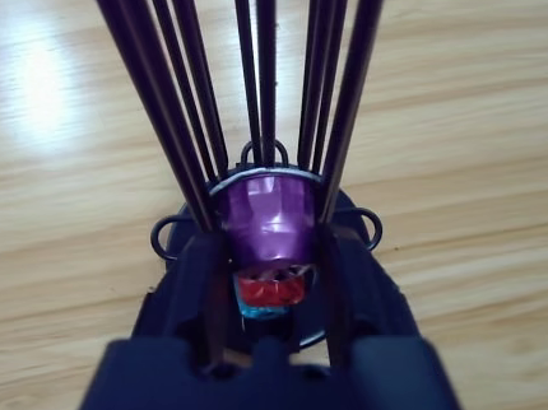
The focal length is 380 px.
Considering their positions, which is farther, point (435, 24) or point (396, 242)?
point (435, 24)

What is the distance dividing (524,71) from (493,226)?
12.7cm

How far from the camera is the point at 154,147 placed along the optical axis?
0.244m

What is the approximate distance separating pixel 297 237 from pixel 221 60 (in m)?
0.214

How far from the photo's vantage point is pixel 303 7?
12.01 inches

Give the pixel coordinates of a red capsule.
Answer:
[272,290]

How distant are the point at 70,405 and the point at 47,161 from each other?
0.148m

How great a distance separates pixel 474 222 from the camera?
0.720 ft

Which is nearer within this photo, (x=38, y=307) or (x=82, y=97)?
(x=38, y=307)

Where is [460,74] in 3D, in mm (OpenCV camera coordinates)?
(128, -89, 274)

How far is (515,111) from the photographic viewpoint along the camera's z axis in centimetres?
25.8

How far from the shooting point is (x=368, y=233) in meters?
0.213

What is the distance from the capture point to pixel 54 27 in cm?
29.6

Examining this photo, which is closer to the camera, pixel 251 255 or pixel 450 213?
pixel 251 255

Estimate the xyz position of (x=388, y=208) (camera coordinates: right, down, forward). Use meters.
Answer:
(0.067, 0.002, 0.224)

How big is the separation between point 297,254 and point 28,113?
243mm

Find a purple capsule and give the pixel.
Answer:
(266, 215)

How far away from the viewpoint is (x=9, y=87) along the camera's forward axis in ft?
0.882

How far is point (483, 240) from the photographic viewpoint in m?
0.214
